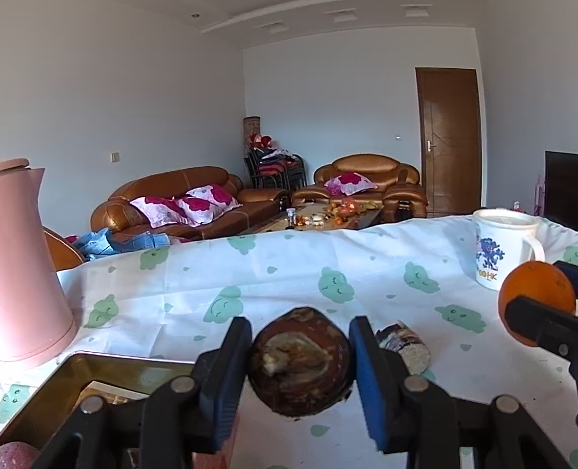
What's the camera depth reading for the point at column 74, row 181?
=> The camera's distance to the point at column 74, row 181 comes out to 2.16 metres.
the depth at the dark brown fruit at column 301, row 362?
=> The estimated depth of the dark brown fruit at column 301, row 362 from the camera is 0.09 metres.
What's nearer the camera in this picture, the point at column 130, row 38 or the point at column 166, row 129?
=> Of the point at column 130, row 38 and the point at column 166, row 129, the lower depth value goes to the point at column 130, row 38.
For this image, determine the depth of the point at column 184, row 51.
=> The point at column 184, row 51 lies at roughly 3.25 metres from the camera.
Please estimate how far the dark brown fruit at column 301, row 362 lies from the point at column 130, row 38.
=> Straight-line distance, the dark brown fruit at column 301, row 362 to the point at column 130, row 38: 3.58 metres.
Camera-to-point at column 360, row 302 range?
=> The depth of the point at column 360, row 302 is 0.37 metres.
